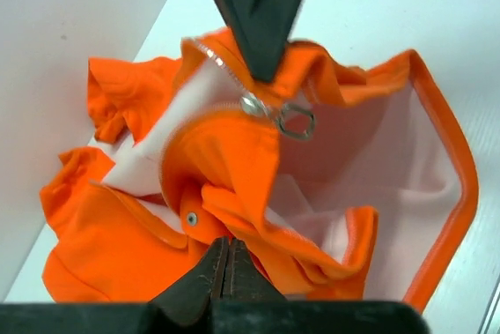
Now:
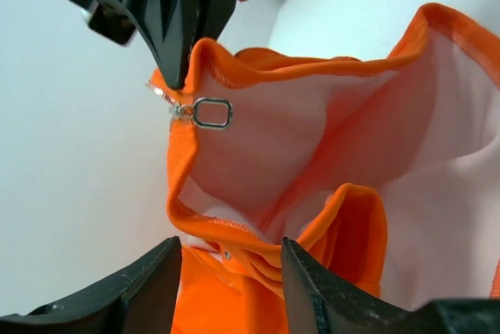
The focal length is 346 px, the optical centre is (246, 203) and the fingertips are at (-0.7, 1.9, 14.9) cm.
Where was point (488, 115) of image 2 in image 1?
[434, 166]
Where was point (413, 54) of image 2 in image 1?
[395, 89]
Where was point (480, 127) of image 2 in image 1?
[422, 170]
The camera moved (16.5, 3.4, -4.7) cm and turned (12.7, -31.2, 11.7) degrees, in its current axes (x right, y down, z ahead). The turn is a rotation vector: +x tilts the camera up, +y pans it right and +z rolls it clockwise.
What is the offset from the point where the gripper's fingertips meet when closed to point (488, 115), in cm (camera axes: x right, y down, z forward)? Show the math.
Same point in image 1: (434, 166)
Lens distortion: small
Without the rotation = (434, 166) rotated by (-12.7, 31.2, -11.7) degrees = (811, 154)
Disparity in x = 811 - 488 = 323 px
Pixels from centre = 811 - 246 = 565 px
Depth = (focal length * move right - pixels from centre * move ahead) / disparity = (346 * 16.5 - 565 * (-4.7)) / 323 = (5709 - (-2655.5)) / 323 = 8364.5 / 323 = 25.9 cm
Right of the camera ~ 18.4 cm
Down from the camera ~ -6.6 cm
Offset = (right, down, depth) - fingertips = (18.4, -6.6, 25.9) - (-0.7, 1.9, 14.9) = (19.1, -8.5, 11.0) cm
Between the fingers? no
